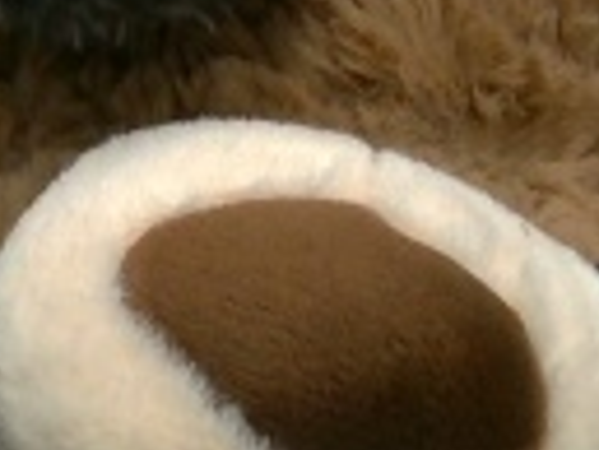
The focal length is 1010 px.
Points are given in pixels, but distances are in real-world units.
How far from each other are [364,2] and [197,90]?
26 millimetres

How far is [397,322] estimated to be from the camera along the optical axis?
90mm

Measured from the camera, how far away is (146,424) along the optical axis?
83 millimetres

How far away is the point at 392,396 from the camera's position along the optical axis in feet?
0.284

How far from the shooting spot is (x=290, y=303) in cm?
9.0

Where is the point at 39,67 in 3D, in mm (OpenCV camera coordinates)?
(-39, -24, 150)

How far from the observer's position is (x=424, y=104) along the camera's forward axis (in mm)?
141

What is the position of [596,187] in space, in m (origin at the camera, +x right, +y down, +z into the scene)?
(0.039, -0.005, 0.139)

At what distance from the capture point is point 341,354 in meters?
0.087

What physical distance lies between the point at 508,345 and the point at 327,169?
25 millimetres

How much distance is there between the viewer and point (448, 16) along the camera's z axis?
0.452ft

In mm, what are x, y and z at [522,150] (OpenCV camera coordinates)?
(30, -10, 141)

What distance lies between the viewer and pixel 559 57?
0.455 feet

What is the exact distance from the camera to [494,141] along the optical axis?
0.461 ft
